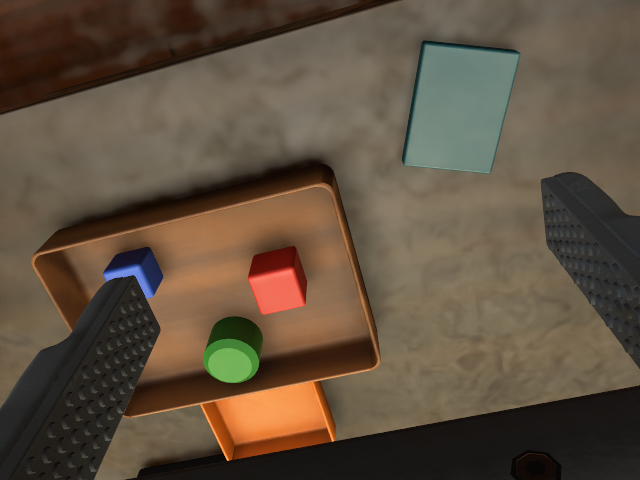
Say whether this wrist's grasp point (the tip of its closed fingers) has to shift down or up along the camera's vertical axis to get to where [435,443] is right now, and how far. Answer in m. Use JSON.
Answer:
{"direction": "down", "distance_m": 0.017}

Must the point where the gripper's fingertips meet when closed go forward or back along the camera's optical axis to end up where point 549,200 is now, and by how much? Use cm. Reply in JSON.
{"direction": "back", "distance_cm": 1.8}

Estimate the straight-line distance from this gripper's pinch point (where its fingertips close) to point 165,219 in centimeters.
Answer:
24.7

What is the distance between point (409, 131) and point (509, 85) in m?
0.069

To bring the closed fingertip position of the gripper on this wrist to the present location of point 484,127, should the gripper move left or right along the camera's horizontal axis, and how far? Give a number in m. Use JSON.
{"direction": "right", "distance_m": 0.105}

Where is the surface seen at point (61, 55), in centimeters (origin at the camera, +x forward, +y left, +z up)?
(110.0, 51.2, 36.5)

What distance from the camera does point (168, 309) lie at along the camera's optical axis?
45.1cm

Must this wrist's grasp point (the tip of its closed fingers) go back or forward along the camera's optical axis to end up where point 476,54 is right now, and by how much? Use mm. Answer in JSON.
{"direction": "forward", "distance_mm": 197}

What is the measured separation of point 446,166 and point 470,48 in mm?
78

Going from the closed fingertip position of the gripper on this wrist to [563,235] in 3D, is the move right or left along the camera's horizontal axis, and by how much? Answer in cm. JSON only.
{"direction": "right", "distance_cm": 5.3}

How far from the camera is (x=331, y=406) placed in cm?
50.1

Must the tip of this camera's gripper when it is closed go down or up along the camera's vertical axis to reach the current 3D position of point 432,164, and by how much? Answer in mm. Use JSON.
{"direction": "up", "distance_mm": 57}

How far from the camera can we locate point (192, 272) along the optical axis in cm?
43.4

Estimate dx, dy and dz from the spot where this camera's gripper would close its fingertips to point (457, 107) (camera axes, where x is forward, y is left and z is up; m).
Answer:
(0.212, -0.086, 0.092)

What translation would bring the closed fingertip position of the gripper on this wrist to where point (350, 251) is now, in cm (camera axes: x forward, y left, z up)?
(22.9, -1.6, -0.3)

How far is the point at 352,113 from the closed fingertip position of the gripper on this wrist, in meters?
0.246

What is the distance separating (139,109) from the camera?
1.249 ft

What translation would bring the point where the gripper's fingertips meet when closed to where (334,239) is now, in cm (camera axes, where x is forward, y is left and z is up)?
(26.7, -0.6, 0.6)

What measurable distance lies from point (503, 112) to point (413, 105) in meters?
0.059

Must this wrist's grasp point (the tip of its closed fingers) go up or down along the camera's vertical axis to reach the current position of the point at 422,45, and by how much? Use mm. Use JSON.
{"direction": "up", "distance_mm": 129}
